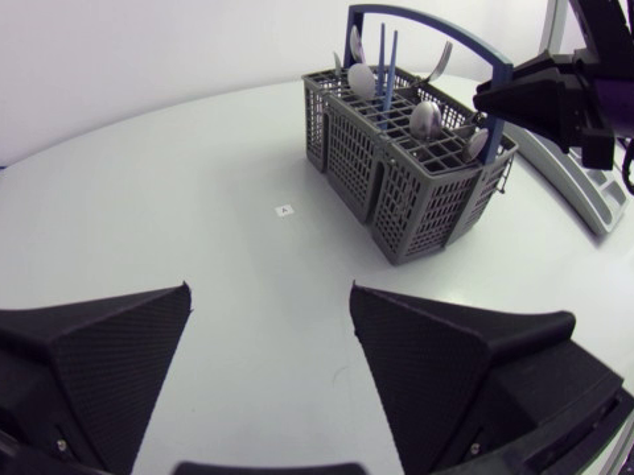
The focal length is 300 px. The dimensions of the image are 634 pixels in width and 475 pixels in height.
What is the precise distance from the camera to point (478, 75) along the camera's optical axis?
2.913 feet

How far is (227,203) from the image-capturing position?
0.34m

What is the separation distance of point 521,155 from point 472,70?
1.947 feet

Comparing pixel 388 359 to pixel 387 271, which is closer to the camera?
pixel 388 359

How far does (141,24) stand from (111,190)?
33.1cm

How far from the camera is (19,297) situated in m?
0.22

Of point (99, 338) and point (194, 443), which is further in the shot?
point (194, 443)

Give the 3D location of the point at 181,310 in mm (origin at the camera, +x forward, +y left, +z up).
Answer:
(92, 45, -26)

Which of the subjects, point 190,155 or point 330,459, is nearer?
point 330,459

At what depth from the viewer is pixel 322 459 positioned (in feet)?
0.59

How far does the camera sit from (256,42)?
516 mm

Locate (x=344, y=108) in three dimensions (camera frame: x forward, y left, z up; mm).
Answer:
(276, -30, 126)

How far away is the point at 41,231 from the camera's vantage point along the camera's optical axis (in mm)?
282

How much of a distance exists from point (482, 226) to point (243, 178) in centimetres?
31.7

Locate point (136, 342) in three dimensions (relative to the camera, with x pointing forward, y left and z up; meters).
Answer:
(0.064, 0.045, -0.028)

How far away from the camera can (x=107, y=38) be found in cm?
35.6

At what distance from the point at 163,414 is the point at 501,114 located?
350mm

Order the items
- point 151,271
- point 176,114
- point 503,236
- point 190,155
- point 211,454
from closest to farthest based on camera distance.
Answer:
point 211,454 → point 151,271 → point 503,236 → point 190,155 → point 176,114

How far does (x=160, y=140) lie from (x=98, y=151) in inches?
4.92

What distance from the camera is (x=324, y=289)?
0.28 m

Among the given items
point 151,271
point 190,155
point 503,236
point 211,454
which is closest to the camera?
point 211,454

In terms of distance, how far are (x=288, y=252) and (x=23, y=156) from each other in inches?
25.21

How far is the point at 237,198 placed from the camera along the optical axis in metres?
0.35
